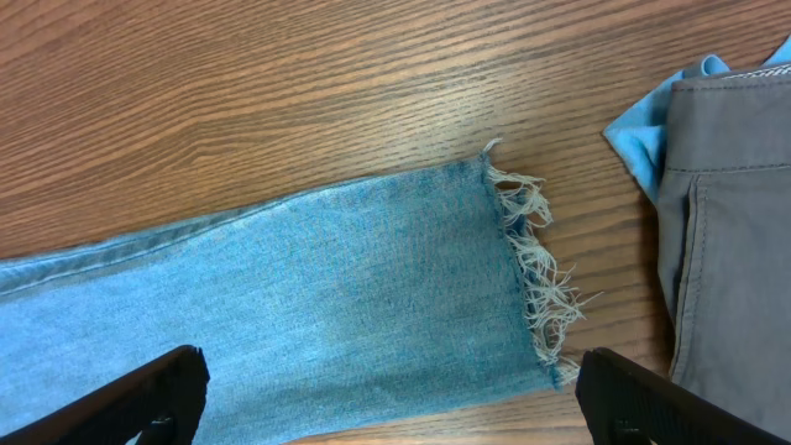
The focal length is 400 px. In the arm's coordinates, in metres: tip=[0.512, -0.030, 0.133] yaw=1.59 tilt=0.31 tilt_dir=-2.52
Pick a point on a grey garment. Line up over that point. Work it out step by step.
Grey garment: pixel (723, 203)
Going straight down, the gripper lands at: (436, 241)
Offset right in the picture ≈ 0.122 m
Offset up in the picture ≈ 0.030 m
Picture right, in the arm's axes = (cos(yaw), sin(yaw)) = (cos(1.59), sin(1.59)) = (-0.019, 1.000)
Picture up, in the arm's axes = (-sin(yaw), cos(yaw)) = (-1.000, -0.019)
Move = offset right × picture right + offset up × picture up = 0.122 × (-0.019, 1.000) + 0.030 × (-1.000, -0.019) = (-0.032, 0.121) m
New position = tip + move = (0.512, -0.030) + (-0.032, 0.121) = (0.480, 0.091) m
Length of the move = √((-0.032)² + 0.121²) = 0.125 m
Lined up already (within 0.02 m)? 0.125 ≥ 0.02, so no
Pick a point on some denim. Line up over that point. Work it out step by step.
Denim: pixel (341, 289)
Going straight down, the gripper lands at: (436, 241)
Offset right in the picture ≈ -0.057 m
Offset up in the picture ≈ -0.033 m
Picture right, in the arm's axes = (cos(yaw), sin(yaw)) = (cos(1.59), sin(1.59)) = (-0.019, 1.000)
Picture up, in the arm's axes = (-sin(yaw), cos(yaw)) = (-1.000, -0.019)
Move = offset right × picture right + offset up × picture up = -0.057 × (-0.019, 1.000) + (-0.033) × (-1.000, -0.019) = (0.034, -0.056) m
New position = tip + move = (0.512, -0.030) + (0.034, -0.056) = (0.546, -0.086) m
Length of the move = √(0.034² + (-0.056)²) = 0.066 m
Lined up already (within 0.02 m)? 0.066 ≥ 0.02, so no
